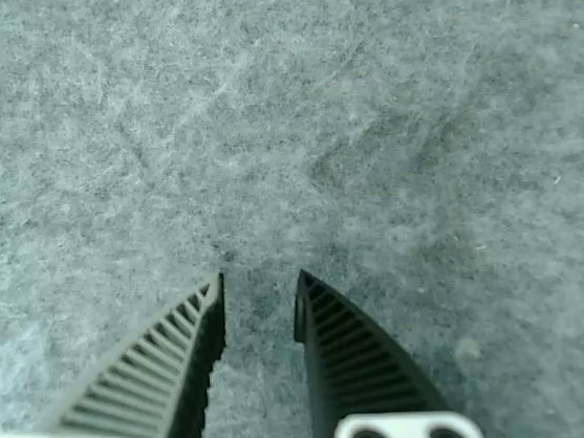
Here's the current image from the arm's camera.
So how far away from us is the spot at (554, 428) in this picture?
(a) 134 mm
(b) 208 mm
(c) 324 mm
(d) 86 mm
a
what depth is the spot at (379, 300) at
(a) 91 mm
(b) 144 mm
b
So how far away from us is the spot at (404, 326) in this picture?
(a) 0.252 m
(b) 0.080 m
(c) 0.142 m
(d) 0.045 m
c
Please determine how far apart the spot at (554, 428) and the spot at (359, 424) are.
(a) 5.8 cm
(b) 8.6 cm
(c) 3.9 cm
b
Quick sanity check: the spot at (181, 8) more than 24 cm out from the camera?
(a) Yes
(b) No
b
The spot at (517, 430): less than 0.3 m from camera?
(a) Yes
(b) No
a
